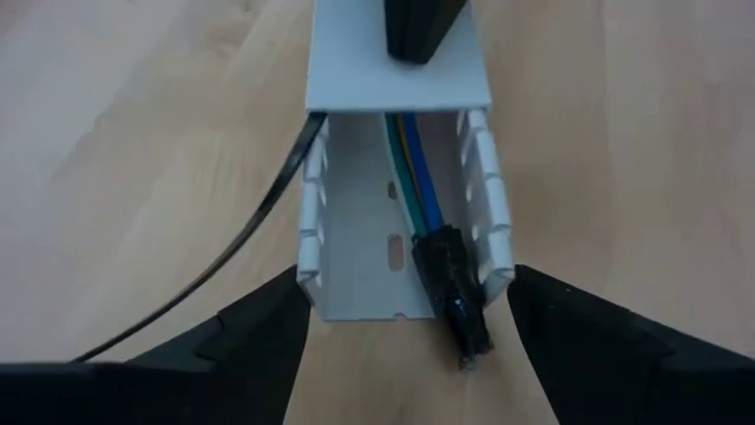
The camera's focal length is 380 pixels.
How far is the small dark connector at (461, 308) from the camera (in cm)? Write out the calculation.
True size ≈ 3.7 cm
Endpoints: (431, 232), (479, 353)
Size in the image = √((479 - 431)² + (353 - 232)²) = 130 px
Depth = focal length × true size / size in the image = 380 × 3.7 / 130 = 10.8 cm
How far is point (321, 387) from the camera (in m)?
0.115
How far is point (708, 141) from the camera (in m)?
0.155
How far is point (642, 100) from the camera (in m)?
0.166
